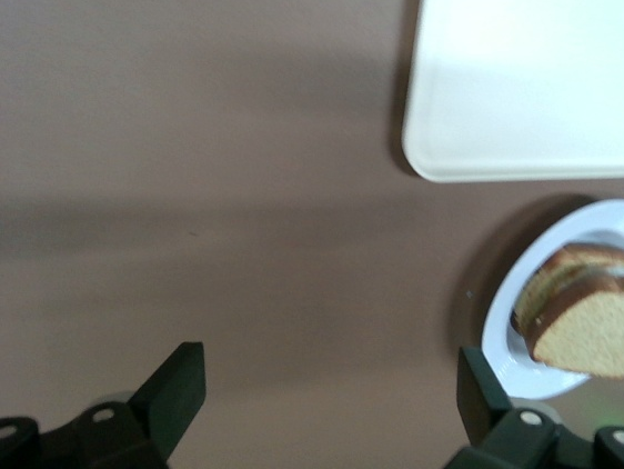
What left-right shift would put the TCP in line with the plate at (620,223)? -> 24.7cm to the right.
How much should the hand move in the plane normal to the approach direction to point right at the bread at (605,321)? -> 22.0cm to the right; 5.3cm down.
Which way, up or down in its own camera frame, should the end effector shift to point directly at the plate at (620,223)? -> Up.
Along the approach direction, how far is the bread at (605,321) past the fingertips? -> Approx. 19.6cm.
